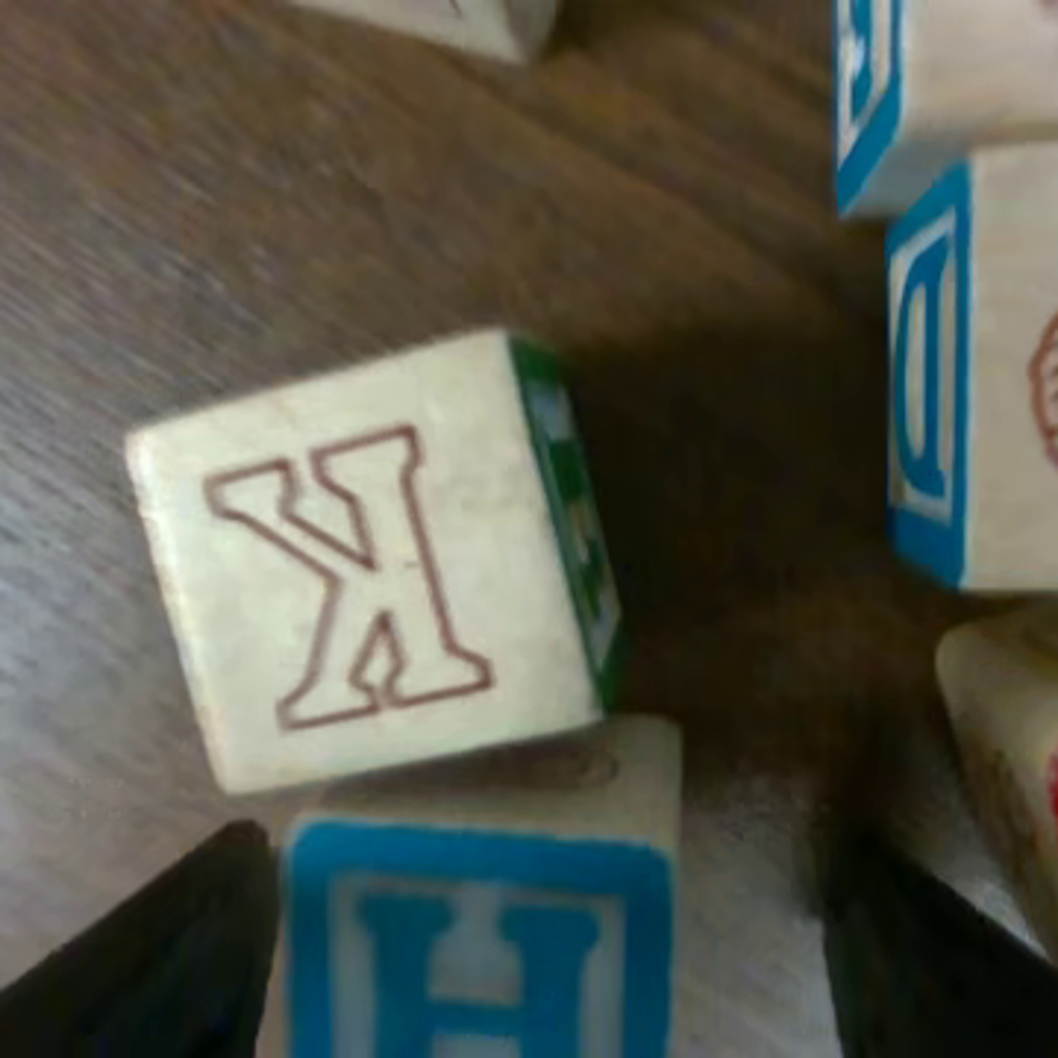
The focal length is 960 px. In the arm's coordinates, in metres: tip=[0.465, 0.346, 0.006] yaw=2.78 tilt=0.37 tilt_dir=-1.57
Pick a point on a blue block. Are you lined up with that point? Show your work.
Blue block: at (480, 936)
Going straight down, the gripper lands at: (545, 875)
Offset right in the image ≈ -0.001 m
Offset up in the image ≈ 0.006 m, after correcting for the viewing angle (in raw pixels, the point is below the landing spot)
Image right, in the arm's axes = (cos(yaw), sin(yaw)) = (cos(2.78), sin(2.78)) = (-0.935, 0.354)
Image up, in the arm's axes = (-sin(yaw), cos(yaw)) = (-0.354, -0.935)
Move = offset right × image right + offset up × image up = -0.001 × (-0.935, 0.354) + 0.006 × (-0.354, -0.935) = (-0.001, -0.006) m
Target = tip + move = (0.465, 0.346) + (-0.001, -0.006) = (0.464, 0.340) m
Length of the move = √((-0.001)² + (-0.006)²) = 0.006 m
Lined up (within 0.02 m)? 0.006 < 0.02, so yes
